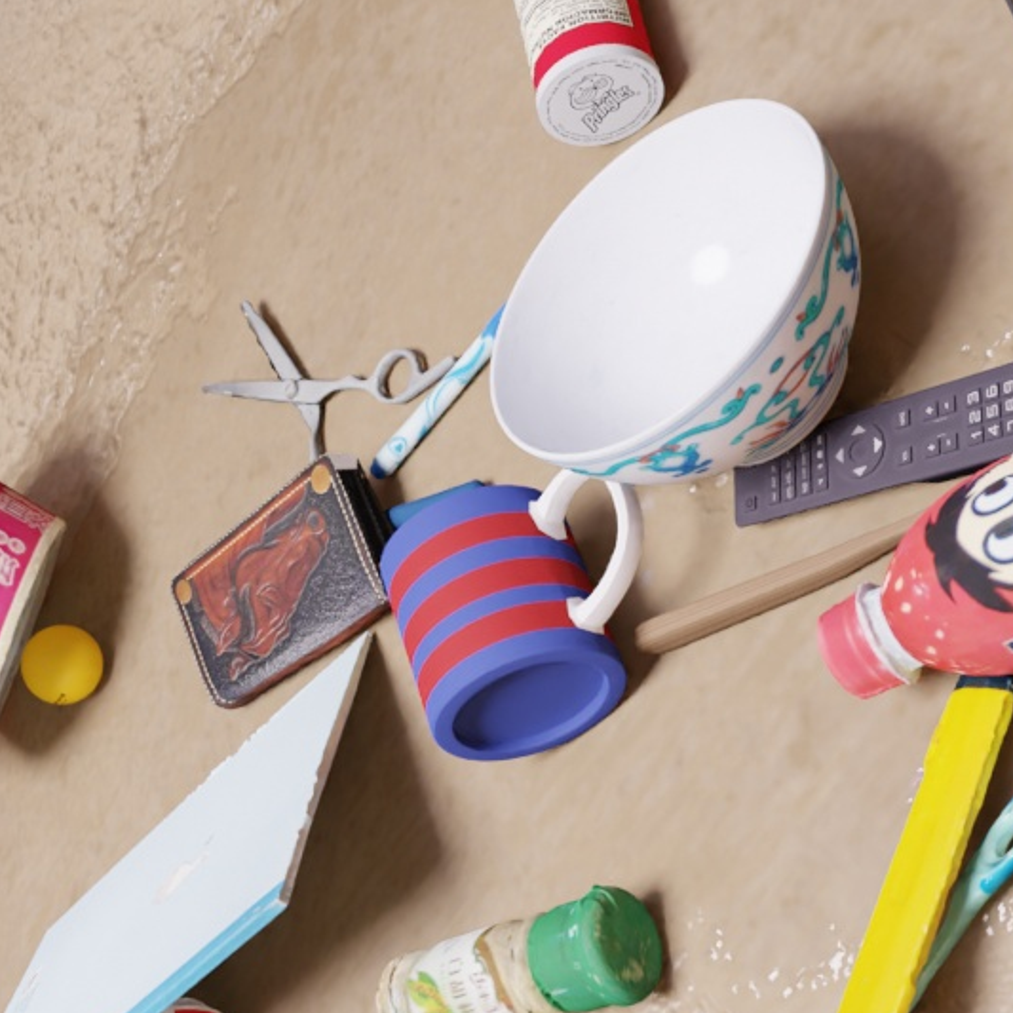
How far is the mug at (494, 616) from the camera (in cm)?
64.6
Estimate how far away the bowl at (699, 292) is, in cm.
61.0
